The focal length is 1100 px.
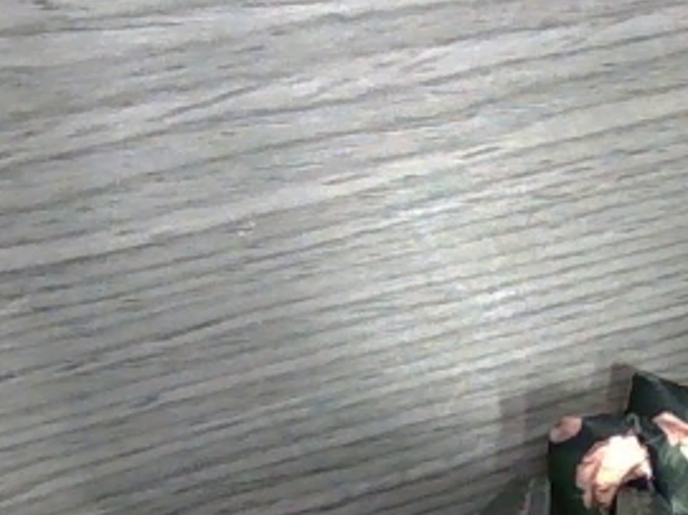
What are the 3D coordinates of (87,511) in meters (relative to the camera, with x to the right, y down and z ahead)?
(-0.029, 0.029, 0.133)

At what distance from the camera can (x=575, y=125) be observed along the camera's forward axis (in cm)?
14.8

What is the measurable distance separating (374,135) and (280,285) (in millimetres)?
22

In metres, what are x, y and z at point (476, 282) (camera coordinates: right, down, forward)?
(0.018, 0.003, 0.145)

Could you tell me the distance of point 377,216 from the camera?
141 millimetres

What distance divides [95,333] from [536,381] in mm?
56

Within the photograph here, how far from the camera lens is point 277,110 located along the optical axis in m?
0.137

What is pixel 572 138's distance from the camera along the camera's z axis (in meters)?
0.148

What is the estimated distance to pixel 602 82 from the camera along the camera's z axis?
0.149 meters

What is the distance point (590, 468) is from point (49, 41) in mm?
81

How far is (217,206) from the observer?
5.32 inches

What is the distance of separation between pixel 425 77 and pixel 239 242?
0.101 feet

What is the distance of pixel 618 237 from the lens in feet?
0.494

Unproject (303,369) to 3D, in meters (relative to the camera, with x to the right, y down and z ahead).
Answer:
(-0.004, 0.014, 0.139)

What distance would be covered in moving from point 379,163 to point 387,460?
0.038 metres

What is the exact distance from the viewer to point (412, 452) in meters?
0.144

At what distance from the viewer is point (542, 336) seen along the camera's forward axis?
0.148 meters
